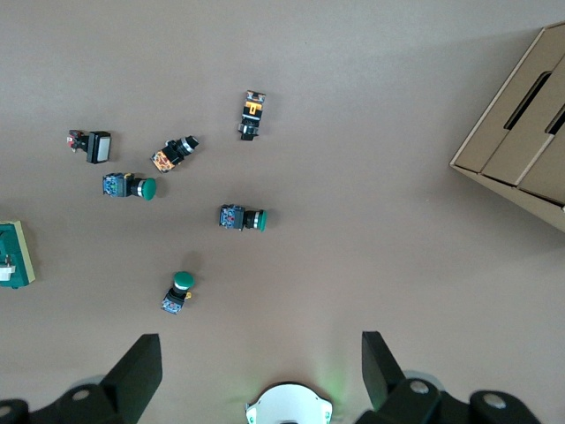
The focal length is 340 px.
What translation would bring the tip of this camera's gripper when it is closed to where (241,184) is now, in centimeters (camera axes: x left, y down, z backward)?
(6.4, -11.1, -43.1)

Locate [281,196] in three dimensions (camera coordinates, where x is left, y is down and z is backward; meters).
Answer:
(0.006, -0.030, -0.603)

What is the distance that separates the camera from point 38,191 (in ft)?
1.948

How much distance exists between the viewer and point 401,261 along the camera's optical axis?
646 mm

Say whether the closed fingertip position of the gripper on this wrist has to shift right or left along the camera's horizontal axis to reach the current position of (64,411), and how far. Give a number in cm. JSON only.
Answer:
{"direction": "left", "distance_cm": 5.2}

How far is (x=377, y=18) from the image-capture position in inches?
20.28

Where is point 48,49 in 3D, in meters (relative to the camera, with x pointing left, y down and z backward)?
(0.364, -0.253, -0.523)

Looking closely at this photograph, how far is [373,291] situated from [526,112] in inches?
15.23

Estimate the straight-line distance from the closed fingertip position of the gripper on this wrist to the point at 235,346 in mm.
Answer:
588

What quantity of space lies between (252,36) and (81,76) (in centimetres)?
27.9

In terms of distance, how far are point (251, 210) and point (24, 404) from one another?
512 millimetres

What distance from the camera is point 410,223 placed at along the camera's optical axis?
623 mm

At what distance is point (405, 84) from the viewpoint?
546 mm

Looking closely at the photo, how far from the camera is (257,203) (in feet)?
1.989

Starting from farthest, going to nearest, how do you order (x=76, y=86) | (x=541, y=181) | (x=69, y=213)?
(x=69, y=213) → (x=76, y=86) → (x=541, y=181)

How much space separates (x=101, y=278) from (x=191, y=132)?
335 mm

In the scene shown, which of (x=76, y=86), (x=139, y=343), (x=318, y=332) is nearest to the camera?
(x=139, y=343)

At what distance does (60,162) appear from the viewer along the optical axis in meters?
0.579

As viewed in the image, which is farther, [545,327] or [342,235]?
[545,327]

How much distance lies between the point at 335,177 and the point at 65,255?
51.9 cm

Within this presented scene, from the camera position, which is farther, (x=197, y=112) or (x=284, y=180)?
(x=284, y=180)

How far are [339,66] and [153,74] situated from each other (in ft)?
0.966

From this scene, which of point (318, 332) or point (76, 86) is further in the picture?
point (318, 332)

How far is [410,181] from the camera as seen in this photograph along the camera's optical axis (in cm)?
59.7

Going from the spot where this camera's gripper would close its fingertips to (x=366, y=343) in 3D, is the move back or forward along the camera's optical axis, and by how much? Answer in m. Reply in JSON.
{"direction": "back", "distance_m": 0.021}

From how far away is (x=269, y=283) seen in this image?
658mm

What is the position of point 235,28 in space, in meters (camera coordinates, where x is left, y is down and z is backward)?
(0.075, -0.281, -0.517)
